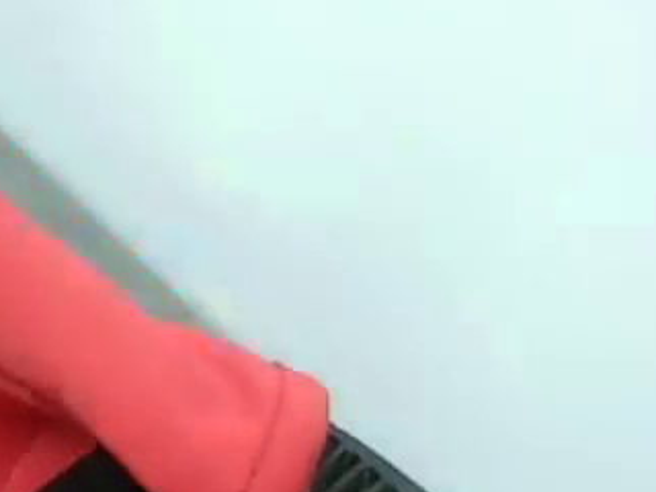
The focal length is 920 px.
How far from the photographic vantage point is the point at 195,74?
1.718ft

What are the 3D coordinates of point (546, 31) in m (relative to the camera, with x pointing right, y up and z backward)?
(0.106, 0.104, -0.453)

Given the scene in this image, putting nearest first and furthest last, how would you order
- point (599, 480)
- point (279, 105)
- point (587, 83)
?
1. point (587, 83)
2. point (279, 105)
3. point (599, 480)

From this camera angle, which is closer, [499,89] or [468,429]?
[499,89]

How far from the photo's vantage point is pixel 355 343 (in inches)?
22.66

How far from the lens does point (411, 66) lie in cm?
48.3

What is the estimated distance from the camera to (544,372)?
1.797 ft

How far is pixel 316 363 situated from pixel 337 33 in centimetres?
21.5

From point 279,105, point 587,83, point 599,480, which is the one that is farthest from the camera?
point 599,480

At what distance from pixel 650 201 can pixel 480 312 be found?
0.380 feet

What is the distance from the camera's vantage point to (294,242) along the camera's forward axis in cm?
55.3

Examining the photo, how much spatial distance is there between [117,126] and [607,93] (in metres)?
0.280

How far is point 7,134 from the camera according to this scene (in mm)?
567

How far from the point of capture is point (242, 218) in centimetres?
55.5

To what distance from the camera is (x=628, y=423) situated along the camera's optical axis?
0.547 m

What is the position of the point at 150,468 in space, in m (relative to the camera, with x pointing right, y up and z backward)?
(-0.021, -0.027, -0.109)

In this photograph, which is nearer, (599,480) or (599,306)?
(599,306)

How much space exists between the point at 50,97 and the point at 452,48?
0.246m

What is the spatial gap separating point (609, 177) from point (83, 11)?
12.02 inches

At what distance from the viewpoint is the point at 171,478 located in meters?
0.109

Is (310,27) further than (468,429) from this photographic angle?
No

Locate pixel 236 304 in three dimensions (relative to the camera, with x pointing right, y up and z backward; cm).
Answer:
(-5.8, -3.7, -58.6)

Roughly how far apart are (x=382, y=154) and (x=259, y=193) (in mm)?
81
